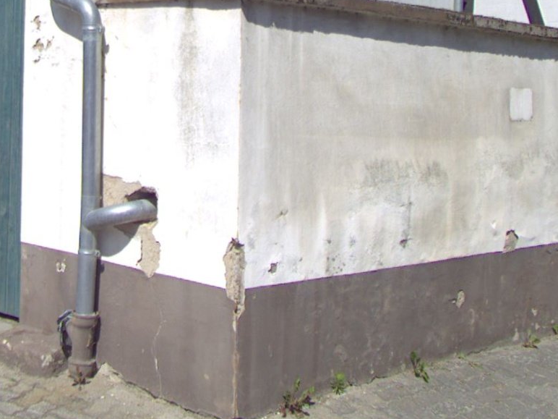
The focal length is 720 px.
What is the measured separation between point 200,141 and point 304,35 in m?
0.73

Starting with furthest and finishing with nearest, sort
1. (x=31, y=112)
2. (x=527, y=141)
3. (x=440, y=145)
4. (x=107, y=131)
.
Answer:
1. (x=527, y=141)
2. (x=440, y=145)
3. (x=31, y=112)
4. (x=107, y=131)

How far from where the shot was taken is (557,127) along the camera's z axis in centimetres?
513

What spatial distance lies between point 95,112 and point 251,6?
962mm

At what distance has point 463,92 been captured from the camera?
4.45 meters

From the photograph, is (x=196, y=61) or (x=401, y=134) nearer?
(x=196, y=61)

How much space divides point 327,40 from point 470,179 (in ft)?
4.41

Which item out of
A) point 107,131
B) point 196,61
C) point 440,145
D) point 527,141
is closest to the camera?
point 196,61

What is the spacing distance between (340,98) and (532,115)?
66.2 inches

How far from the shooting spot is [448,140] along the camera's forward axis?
4.37 metres

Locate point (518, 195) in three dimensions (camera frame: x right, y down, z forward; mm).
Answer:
(1422, -103, 4876)

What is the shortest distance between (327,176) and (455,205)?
103 cm

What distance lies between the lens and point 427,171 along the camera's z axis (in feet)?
13.9

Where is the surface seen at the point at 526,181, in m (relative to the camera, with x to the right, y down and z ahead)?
(1.49, -0.19, 4.92)

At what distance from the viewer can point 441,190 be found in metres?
4.34

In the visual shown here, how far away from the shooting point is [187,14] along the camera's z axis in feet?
11.1

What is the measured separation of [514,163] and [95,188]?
2.63 meters

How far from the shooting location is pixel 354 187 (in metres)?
3.83

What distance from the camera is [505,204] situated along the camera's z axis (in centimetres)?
480

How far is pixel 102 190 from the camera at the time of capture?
3.73 metres

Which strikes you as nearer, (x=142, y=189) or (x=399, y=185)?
(x=142, y=189)

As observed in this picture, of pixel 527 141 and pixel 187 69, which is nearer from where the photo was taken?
pixel 187 69

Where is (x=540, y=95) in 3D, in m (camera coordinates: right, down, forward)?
(1.61, -0.71, 4.98)
